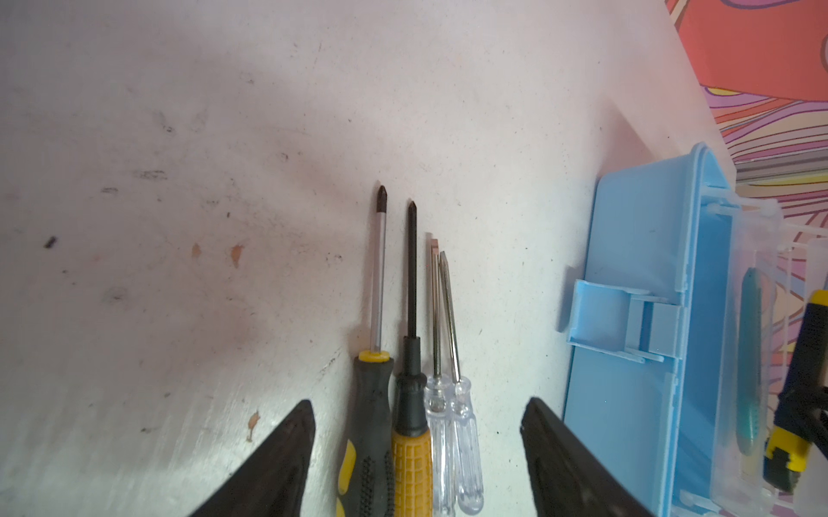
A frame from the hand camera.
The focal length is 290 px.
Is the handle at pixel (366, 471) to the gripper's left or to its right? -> left
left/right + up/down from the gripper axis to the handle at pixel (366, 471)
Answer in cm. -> left: 2.0 cm, down: 4.3 cm
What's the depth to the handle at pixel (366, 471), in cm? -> 12.1 cm
